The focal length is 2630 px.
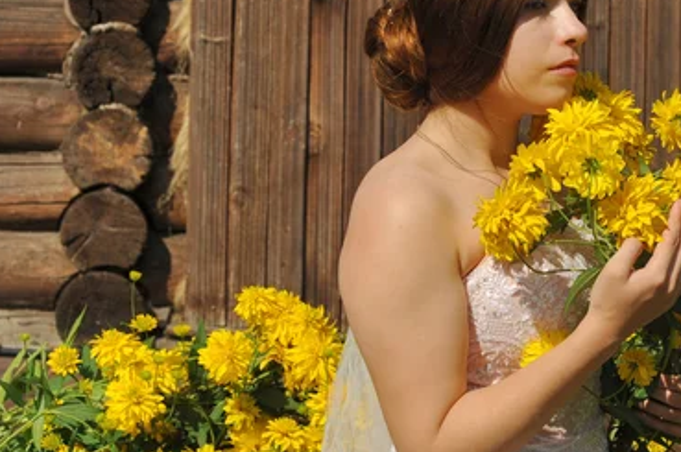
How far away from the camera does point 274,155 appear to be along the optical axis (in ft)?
25.5

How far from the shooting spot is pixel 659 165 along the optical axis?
26.2 feet

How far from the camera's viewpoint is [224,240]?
773 cm

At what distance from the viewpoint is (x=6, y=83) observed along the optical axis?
7.91m

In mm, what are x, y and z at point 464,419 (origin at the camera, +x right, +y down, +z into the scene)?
(167, 262, 3566)

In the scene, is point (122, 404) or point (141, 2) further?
point (141, 2)

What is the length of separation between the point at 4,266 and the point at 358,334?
4.20 metres

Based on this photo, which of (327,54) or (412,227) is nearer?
(412,227)

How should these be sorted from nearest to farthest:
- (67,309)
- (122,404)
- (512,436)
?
1. (512,436)
2. (122,404)
3. (67,309)

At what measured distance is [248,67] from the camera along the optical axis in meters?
7.77

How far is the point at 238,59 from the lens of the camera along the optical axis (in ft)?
25.5

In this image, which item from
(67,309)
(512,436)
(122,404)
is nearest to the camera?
(512,436)

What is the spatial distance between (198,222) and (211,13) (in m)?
0.62

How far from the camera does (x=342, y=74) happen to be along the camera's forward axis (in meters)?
7.84

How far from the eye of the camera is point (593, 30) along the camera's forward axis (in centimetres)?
803

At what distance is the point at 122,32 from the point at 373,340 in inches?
162

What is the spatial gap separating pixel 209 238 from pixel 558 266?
12.9 feet

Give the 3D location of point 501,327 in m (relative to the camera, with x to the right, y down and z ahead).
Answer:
(0.23, 0.15, 3.80)

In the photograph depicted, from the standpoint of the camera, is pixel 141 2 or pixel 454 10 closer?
pixel 454 10

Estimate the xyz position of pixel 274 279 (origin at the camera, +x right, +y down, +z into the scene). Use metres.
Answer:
(-0.20, 0.16, 7.76)

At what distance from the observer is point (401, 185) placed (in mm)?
3760

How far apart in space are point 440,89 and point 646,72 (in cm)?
399

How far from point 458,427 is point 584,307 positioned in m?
0.46
